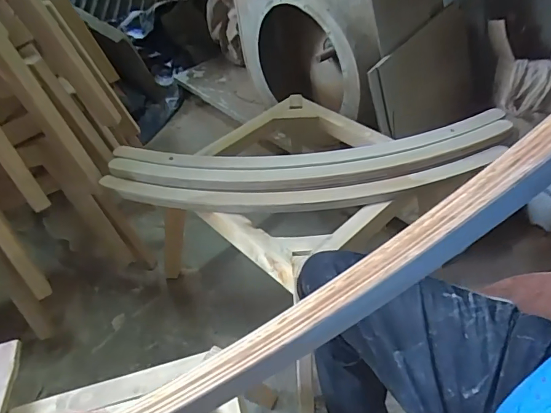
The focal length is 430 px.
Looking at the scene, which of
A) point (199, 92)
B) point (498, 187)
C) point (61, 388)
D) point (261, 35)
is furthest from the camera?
point (199, 92)

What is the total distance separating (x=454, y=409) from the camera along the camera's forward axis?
19.62 inches

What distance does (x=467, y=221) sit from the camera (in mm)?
309

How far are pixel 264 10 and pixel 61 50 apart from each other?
642mm

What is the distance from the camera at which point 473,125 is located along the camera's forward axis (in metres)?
0.977

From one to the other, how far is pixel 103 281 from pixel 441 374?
1.026m

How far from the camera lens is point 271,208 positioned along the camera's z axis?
0.863 metres

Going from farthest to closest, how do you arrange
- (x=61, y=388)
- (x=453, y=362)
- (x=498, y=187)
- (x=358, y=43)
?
1. (x=358, y=43)
2. (x=61, y=388)
3. (x=453, y=362)
4. (x=498, y=187)

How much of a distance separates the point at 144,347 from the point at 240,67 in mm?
1246

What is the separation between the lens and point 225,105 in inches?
67.88

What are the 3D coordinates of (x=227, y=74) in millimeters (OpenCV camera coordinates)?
(-208, -568, 1842)

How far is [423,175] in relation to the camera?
0.891 m

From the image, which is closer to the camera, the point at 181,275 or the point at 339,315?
the point at 339,315

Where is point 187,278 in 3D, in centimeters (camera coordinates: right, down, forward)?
(-25.3, 20.5, 122.4)

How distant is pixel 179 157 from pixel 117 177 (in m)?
0.140

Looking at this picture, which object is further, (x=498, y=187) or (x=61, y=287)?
(x=61, y=287)

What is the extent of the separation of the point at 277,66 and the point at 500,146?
0.906 metres

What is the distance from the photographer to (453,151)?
923 mm

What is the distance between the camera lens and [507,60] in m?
1.323

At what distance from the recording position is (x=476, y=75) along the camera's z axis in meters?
1.688

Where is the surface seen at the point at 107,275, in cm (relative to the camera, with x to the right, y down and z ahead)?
(-49.9, 20.3, 126.7)

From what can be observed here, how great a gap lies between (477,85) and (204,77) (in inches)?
44.64

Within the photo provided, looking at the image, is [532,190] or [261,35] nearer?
[532,190]
